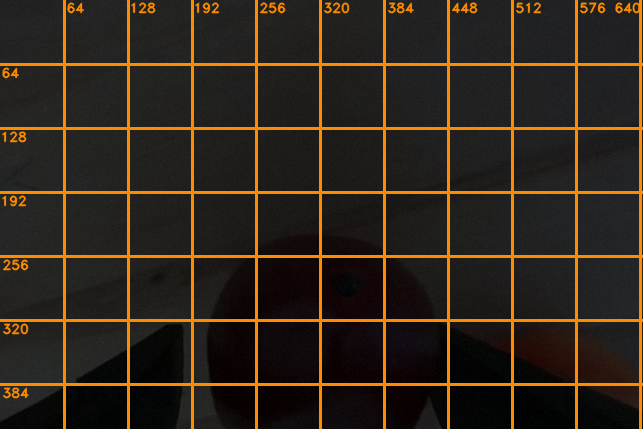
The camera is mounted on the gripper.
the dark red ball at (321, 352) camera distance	7.4 cm
